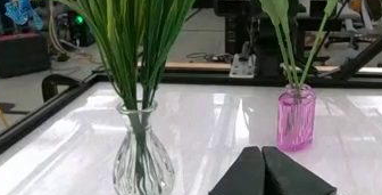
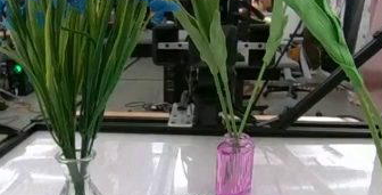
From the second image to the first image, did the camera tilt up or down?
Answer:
down
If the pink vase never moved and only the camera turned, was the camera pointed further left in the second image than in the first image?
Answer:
no
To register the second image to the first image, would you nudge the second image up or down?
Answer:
up
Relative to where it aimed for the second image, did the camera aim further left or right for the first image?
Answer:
left
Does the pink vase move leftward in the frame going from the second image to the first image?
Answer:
no
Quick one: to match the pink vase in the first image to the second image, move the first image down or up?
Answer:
down
